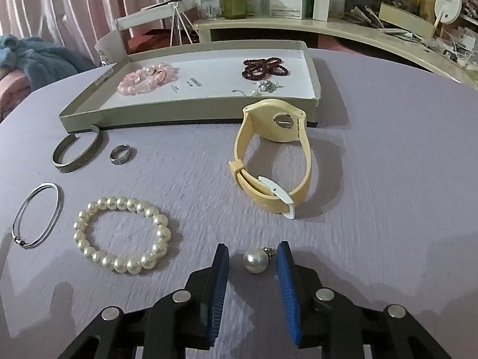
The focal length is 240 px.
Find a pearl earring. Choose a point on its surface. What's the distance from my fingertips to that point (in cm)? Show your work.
Where the fingertips would meet: at (255, 256), depth ~ 12.9 cm
Pearl earring: at (256, 257), depth ~ 12.3 cm
Ahead = object depth - fingertip depth = 12.3 - 12.9 = -0.6 cm
Right of the fingertips ~ 0.1 cm
Down from the fingertips ~ -0.1 cm
Distance = sqrt(ahead**2 + right**2 + down**2) = sqrt((-0.6)**2 + 0.1**2 + (-0.1)**2) = 0.6 cm
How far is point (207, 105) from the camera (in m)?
0.196
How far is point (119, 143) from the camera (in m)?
0.207
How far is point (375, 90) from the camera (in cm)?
25.9
